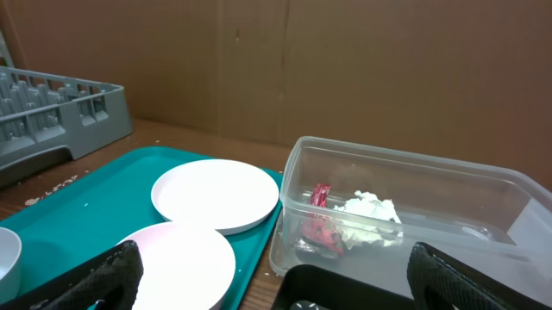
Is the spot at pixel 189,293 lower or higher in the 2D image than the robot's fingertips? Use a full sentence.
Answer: In the 2D image, the spot at pixel 189,293 appears lower than the robot's fingertips.
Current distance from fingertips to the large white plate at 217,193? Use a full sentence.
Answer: The gap between the jaw tips and the large white plate at 217,193 is about 35.4 cm.
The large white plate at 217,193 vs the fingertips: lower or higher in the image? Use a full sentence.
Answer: The large white plate at 217,193 is higher in the image.
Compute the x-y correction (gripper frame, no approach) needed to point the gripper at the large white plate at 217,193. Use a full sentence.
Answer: It's 8.9 cm to the left and 16.6 cm down in the gripper's frame.
